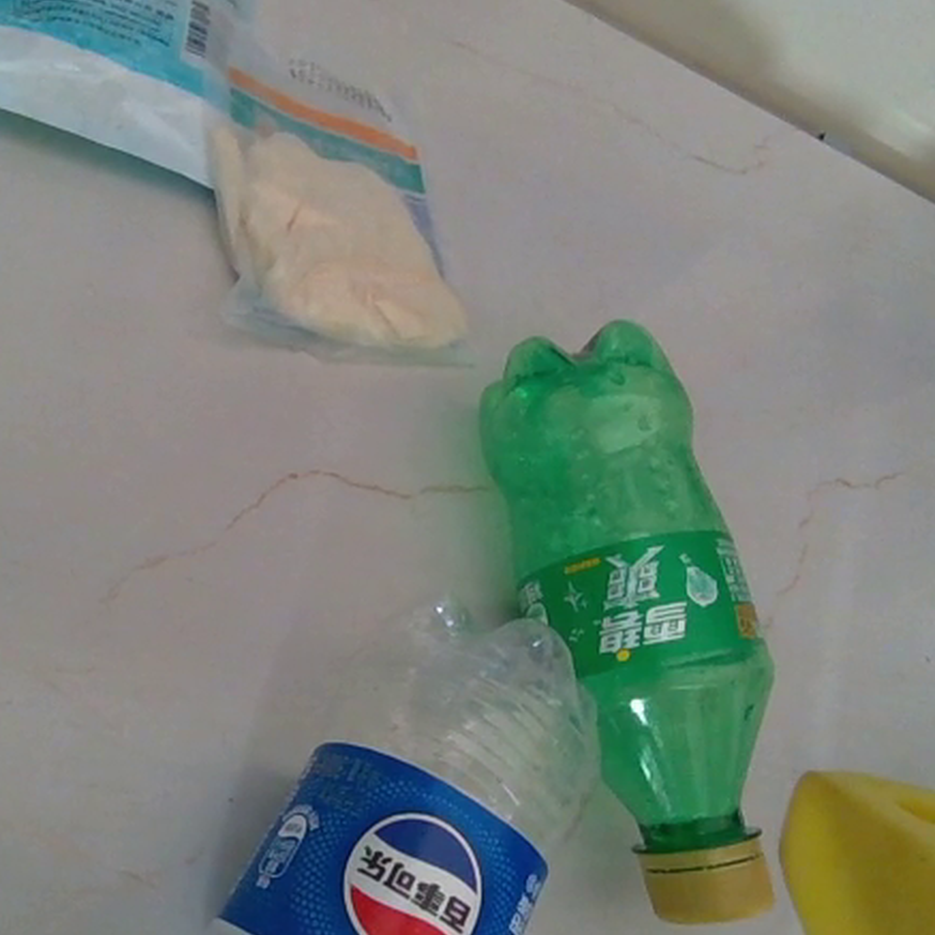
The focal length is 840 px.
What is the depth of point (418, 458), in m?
0.264
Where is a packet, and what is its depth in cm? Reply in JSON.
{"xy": [324, 206], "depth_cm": 27.0}
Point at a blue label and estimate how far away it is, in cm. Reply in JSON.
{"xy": [390, 882], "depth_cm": 15.5}
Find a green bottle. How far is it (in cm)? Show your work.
Location: (627, 561)
Edges: (555, 347), (735, 918)
Apparent size = √((735 - 555)² + (918 - 347)²) = 599 px
Real size ≈ 15.5 cm
Depth = focal length × real size / apparent size = 840 × 15.5 / 599 = 21.7 cm
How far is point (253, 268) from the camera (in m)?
0.251
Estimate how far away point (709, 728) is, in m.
0.208
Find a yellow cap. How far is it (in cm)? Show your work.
Location: (698, 886)
Edges: (649, 892), (770, 874)
Apparent size = √((770 - 649)² + (892 - 874)²) = 122 px
Real size ≈ 3.0 cm
Depth = focal length × real size / apparent size = 840 × 3.0 / 122 = 20.7 cm
